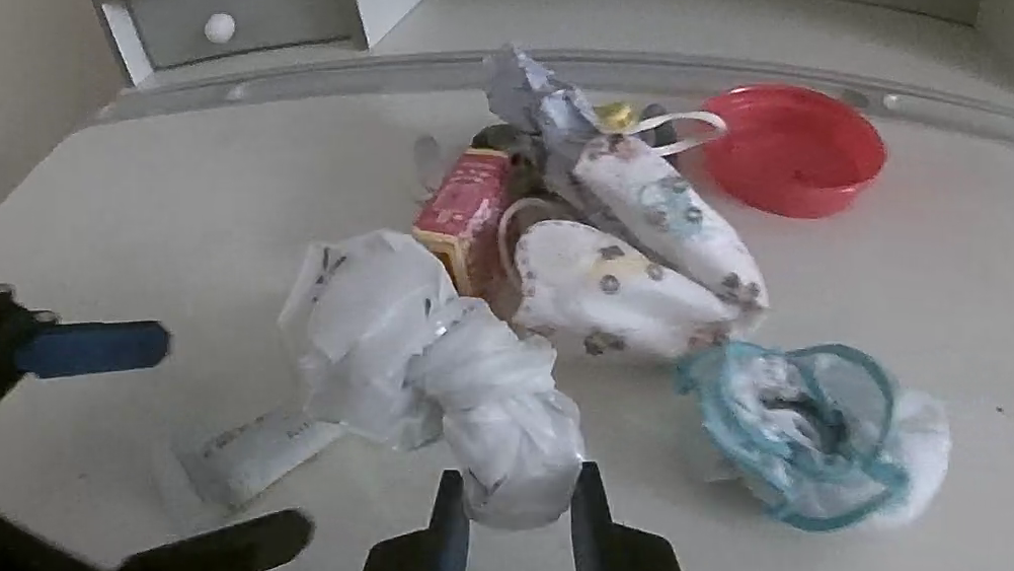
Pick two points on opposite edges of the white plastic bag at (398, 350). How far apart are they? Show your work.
Real size ≈ 6.3 cm
Edges: (296, 284), (580, 467)
Apparent size = √((580 − 296)² + (467 − 284)²) = 338 px
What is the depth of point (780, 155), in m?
0.256
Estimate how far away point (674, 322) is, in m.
0.182
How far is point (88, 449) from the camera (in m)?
0.202
